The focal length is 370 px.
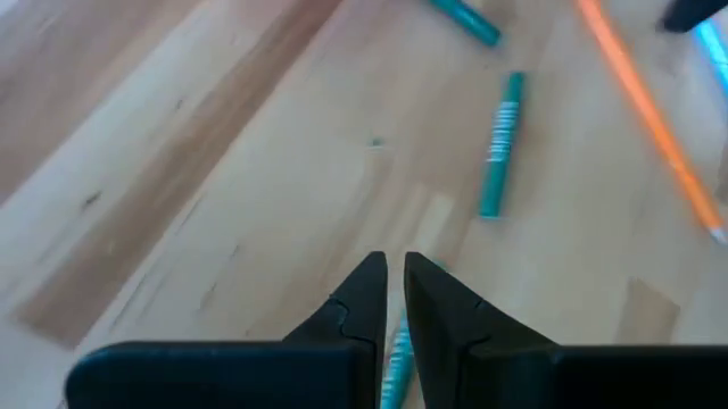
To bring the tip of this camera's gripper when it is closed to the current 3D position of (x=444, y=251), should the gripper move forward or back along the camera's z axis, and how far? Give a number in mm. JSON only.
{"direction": "forward", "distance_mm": 43}

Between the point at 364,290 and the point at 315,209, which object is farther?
the point at 315,209

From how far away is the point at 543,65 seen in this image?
0.193 meters

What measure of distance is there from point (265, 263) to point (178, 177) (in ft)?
0.143

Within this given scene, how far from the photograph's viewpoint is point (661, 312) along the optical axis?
6.98 inches

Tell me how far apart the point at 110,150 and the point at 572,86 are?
0.216 meters

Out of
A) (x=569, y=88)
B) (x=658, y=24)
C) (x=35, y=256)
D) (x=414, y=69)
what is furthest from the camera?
(x=658, y=24)

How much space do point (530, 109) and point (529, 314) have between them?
9.9cm

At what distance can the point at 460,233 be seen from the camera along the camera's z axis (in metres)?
0.157

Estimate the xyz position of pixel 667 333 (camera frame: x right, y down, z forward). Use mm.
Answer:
(145, 61, 176)

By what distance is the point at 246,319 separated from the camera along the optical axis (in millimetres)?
127

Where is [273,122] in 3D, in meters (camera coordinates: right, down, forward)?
(-0.037, -0.034, 0.145)

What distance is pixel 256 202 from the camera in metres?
0.137

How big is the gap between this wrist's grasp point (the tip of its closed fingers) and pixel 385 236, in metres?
0.039

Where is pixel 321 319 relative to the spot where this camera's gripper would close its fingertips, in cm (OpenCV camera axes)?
(-1.8, 0.1, -4.4)

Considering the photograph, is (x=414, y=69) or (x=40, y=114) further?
(x=414, y=69)

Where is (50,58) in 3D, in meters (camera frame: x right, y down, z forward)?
(-0.111, -0.053, 0.128)

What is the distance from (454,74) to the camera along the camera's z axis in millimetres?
175

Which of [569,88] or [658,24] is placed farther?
[658,24]

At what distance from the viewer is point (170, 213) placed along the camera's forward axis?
12.8 centimetres

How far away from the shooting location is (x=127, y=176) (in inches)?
4.98

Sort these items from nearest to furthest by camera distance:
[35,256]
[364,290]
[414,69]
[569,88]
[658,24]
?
[364,290] < [35,256] < [414,69] < [569,88] < [658,24]

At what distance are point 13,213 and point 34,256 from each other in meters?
0.016

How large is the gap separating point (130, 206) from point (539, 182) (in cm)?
17.1

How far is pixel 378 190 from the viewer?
0.151 m

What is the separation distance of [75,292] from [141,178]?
4.1cm

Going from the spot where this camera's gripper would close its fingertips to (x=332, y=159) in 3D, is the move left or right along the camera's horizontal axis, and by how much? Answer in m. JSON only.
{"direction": "left", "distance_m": 0.024}
